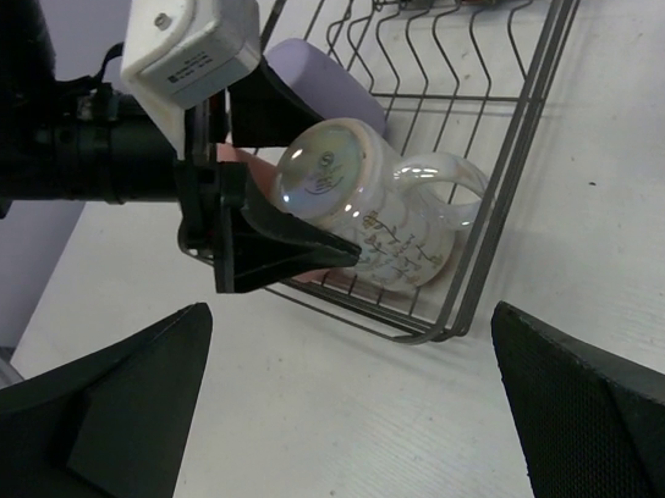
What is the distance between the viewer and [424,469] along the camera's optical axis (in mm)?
343

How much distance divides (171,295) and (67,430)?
51.1cm

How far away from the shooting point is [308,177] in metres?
0.303

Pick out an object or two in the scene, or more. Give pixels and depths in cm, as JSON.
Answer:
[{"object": "lavender tumbler", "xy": [331, 89], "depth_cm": 37.8}]

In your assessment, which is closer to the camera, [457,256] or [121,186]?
[121,186]

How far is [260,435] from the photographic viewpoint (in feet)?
1.415

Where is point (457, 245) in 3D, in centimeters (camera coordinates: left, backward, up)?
(-9.9, -37.5, 0.2)

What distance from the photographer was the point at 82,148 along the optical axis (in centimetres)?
23.4

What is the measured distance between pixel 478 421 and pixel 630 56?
0.298 metres

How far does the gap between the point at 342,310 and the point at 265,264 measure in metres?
0.164

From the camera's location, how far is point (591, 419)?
8.4 centimetres

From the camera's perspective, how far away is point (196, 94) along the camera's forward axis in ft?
0.635

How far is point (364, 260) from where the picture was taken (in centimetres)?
30.5

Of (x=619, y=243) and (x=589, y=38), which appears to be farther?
(x=589, y=38)

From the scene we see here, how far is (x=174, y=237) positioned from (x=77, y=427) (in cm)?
54.5

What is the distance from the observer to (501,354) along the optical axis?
0.449 ft

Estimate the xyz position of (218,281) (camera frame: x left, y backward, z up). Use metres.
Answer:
(0.062, -0.265, -0.018)

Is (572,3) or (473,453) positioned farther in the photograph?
(572,3)
